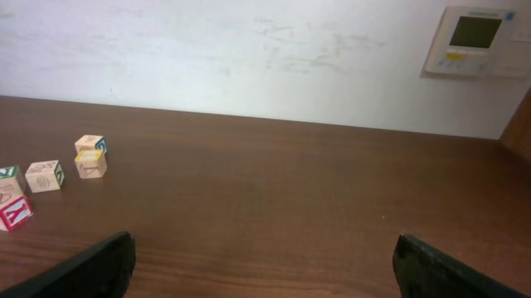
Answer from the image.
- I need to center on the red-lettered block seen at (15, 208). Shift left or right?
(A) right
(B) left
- (B)
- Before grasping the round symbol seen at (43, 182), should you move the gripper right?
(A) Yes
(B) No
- (B)
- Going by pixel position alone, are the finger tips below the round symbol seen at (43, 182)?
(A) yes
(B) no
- (A)
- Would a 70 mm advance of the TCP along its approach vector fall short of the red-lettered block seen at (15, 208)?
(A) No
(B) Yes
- (B)
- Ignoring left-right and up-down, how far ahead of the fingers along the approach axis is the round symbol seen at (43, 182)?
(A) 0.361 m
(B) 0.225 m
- (B)
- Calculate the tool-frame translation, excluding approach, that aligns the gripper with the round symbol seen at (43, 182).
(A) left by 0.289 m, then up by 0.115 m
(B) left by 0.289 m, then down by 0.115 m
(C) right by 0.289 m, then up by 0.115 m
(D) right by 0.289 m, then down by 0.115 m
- (B)
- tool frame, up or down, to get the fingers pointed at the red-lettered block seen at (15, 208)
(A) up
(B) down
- (B)
